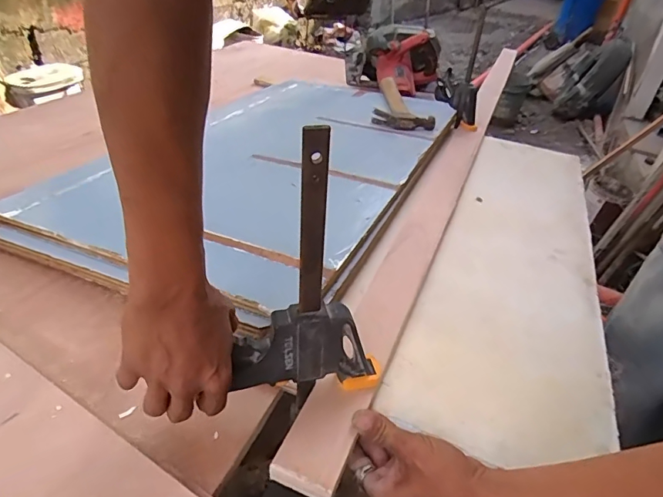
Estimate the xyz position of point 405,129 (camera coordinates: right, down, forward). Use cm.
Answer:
(15.6, -24.8, 93.7)

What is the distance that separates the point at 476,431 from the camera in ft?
1.40

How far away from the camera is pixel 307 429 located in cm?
39.2

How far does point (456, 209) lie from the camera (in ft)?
2.53

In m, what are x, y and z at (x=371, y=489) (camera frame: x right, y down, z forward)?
(0.035, 0.210, 0.393)

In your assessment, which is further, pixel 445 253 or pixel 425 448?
pixel 445 253

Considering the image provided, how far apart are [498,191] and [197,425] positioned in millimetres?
669

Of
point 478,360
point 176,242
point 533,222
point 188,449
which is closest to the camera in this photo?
point 176,242

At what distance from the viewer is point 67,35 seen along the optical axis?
2.22m

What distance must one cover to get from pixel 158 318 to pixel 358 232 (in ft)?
1.13

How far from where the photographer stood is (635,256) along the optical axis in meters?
1.71

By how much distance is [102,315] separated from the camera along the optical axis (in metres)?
0.54

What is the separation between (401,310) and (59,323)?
0.40 m

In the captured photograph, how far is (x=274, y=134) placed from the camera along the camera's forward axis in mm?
1001

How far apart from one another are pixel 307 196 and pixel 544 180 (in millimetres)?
756

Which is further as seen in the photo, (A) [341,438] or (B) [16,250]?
(B) [16,250]

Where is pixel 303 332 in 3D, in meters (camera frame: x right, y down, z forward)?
(-0.023, 0.070, 0.374)

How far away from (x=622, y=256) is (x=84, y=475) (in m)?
1.78

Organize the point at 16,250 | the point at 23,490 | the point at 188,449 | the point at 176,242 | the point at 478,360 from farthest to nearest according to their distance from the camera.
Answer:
the point at 16,250, the point at 478,360, the point at 188,449, the point at 23,490, the point at 176,242

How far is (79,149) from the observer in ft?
3.06

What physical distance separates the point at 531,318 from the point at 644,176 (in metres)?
2.10

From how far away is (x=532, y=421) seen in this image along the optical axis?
439mm

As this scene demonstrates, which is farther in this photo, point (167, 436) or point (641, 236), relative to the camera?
point (641, 236)
